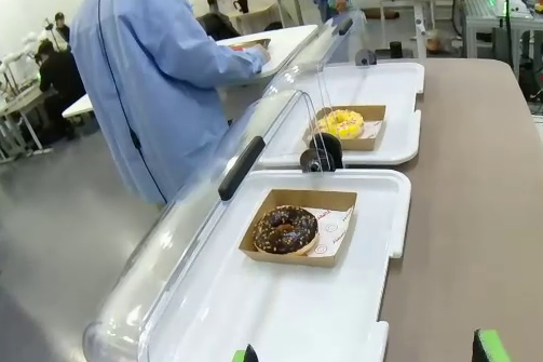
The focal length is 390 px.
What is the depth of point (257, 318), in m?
0.47
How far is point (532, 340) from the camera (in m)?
0.39
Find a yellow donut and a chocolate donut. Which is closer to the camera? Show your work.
Yellow donut: at (342, 123), depth ≈ 72.3 cm
Chocolate donut: at (286, 231), depth ≈ 52.7 cm
Compare the depths: 52.7 < 72.3
Answer: chocolate donut
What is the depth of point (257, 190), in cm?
64.8
